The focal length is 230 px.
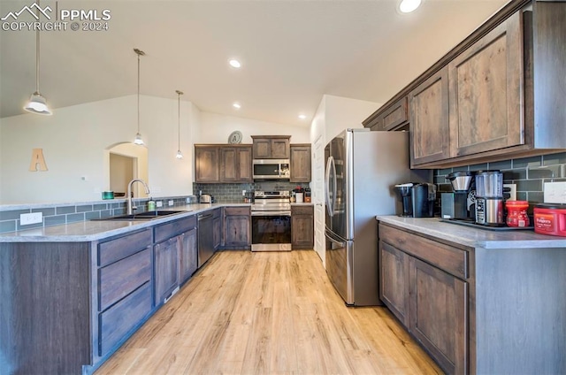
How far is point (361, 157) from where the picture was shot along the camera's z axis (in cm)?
216

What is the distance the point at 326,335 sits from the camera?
5.86 ft

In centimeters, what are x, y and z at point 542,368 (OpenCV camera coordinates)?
(132, 92, 116)

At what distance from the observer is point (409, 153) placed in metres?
2.18

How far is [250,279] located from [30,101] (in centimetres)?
273

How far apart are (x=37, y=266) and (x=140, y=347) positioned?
87 centimetres

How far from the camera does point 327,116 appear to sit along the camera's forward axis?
3.31 metres

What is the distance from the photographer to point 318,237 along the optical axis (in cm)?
387

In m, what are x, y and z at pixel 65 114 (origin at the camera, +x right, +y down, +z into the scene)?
(-4.66, -1.57, 4.88)

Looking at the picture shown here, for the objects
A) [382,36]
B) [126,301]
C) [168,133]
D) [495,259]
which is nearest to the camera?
[495,259]

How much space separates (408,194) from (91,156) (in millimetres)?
5968

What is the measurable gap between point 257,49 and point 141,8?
3.66 feet

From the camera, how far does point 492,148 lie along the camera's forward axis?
1.31 m

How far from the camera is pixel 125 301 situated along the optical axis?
1.67m

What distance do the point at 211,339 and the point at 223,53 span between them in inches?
113

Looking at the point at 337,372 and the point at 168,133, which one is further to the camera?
the point at 168,133

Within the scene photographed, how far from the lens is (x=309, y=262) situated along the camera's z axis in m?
3.58

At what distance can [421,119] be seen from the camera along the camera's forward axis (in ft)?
6.45

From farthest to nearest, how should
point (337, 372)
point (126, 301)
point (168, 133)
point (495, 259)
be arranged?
point (168, 133)
point (126, 301)
point (337, 372)
point (495, 259)

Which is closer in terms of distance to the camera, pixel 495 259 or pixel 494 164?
pixel 495 259

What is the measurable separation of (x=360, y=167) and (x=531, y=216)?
3.81 ft

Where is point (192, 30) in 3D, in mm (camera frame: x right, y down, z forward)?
(-923, -1599, 2318)

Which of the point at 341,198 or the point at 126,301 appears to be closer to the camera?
the point at 126,301
